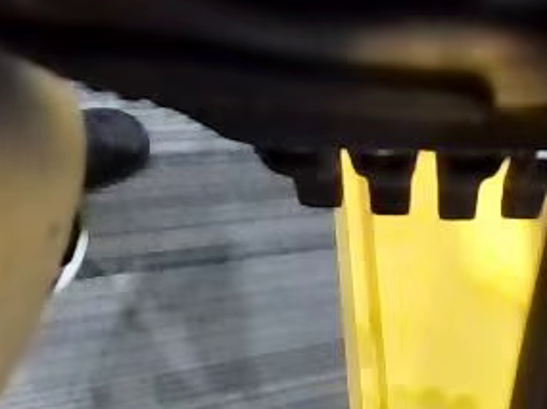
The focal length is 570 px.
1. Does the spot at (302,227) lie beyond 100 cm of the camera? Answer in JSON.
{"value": false}
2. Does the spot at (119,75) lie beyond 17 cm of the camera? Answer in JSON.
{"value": false}
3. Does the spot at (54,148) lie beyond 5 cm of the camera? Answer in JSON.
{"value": true}
